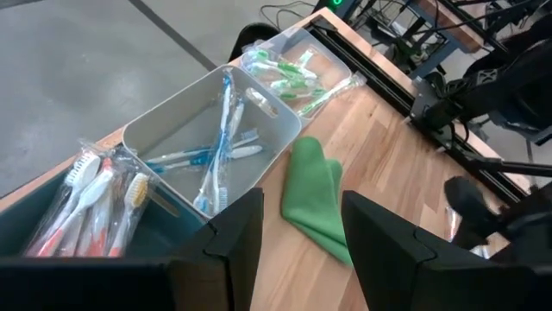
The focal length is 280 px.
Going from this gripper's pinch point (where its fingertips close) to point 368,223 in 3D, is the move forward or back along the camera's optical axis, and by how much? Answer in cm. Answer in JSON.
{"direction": "back", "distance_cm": 3.0}

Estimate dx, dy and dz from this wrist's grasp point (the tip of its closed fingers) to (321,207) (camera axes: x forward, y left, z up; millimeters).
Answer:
(307, -55, -55)

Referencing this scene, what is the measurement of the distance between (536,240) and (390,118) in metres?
0.38

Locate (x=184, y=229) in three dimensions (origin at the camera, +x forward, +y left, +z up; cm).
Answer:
(27.9, 9.4, -7.1)

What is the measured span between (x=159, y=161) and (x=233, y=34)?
1.85 metres

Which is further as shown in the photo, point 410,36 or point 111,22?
point 410,36

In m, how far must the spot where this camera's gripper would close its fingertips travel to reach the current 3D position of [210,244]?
0.05

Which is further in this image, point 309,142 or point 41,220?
point 309,142

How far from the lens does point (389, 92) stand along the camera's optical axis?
67.0 cm

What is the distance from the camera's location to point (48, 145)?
3.580ft

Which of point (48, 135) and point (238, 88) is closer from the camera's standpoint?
point (238, 88)

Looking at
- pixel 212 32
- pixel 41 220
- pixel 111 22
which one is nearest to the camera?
pixel 41 220

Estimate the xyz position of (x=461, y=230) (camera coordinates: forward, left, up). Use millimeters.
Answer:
(377, -250, -98)

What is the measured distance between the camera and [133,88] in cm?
139.0

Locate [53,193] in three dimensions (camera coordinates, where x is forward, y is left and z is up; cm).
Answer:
(22.3, 18.1, -2.9)

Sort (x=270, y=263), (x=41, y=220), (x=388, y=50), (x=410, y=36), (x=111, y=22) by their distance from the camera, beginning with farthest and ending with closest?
(x=410, y=36) > (x=388, y=50) > (x=111, y=22) > (x=270, y=263) > (x=41, y=220)

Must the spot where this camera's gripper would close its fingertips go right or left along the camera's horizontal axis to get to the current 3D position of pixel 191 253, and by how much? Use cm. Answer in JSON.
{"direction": "left", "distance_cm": 2.9}

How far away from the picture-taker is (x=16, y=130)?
1.07 m

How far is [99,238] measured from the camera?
0.23 m

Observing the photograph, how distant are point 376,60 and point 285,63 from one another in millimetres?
399

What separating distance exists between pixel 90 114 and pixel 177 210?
123.2 cm

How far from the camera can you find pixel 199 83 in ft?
1.14

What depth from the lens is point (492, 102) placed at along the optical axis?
54.1cm

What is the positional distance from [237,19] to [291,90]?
189.3 cm

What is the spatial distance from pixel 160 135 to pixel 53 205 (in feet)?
0.47

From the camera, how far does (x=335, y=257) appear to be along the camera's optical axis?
1.299 feet

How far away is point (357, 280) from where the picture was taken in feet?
1.29
